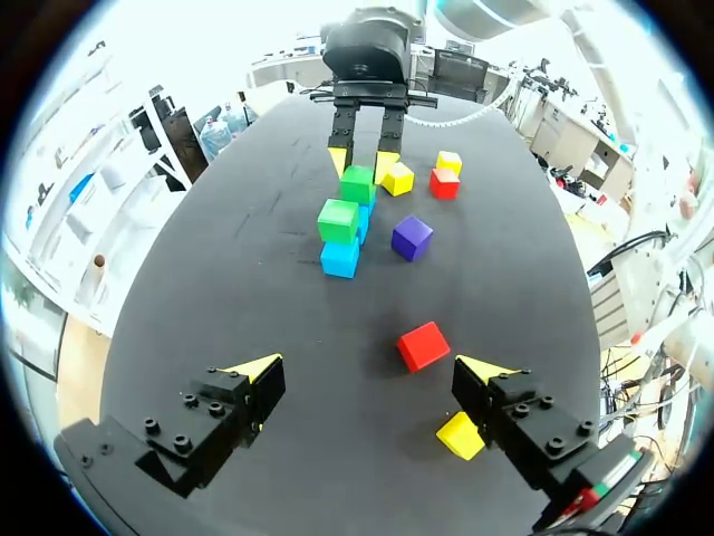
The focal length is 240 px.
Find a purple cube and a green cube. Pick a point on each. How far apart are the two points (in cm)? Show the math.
Purple cube: pixel (413, 233), depth ≈ 22.8 cm
Green cube: pixel (338, 220), depth ≈ 19.8 cm
Gap across the image ≈ 7.1 cm
Depth gap = 22.8 - 19.8 = 3.0 cm
Total distance = sqrt(gap across the image^2 + depth gap^2) = sqrt(7.1^2 + 3.0^2) = 7.7 cm
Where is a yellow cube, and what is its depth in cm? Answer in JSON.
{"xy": [457, 434], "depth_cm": 13.6}
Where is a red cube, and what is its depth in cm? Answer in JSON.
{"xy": [422, 346], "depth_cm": 17.3}
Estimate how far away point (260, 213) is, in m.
0.286
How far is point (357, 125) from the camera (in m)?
0.414
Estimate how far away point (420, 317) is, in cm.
21.6
